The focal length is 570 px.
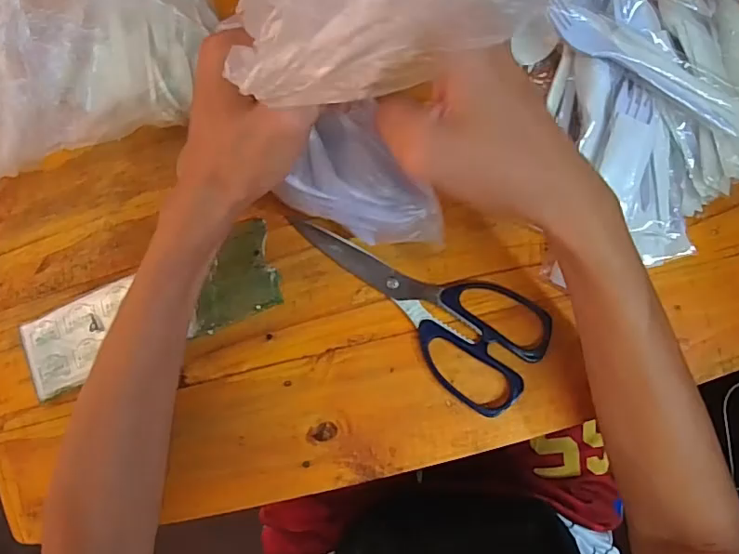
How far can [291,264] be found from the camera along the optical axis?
14.48 inches

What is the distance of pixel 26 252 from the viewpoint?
367mm

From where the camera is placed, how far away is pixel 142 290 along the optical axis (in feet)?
0.959

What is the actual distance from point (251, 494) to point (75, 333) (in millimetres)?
160

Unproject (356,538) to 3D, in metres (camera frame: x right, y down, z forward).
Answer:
(-0.013, 0.213, 0.434)

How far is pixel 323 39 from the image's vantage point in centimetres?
18.2

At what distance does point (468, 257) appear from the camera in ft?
1.217

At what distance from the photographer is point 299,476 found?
1.142 feet

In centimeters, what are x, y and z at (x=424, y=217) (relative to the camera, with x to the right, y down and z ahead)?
(3.1, -3.4, 32.2)

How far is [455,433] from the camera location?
0.353 m

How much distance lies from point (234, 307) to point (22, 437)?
19.1cm

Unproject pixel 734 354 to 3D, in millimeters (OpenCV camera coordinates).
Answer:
(273, 52, 364)

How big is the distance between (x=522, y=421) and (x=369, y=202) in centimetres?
17.2

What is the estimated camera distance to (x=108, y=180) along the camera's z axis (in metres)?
0.371

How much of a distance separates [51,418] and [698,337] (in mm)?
472

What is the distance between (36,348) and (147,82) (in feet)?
0.638

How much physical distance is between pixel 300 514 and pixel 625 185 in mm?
359

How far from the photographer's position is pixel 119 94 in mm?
354
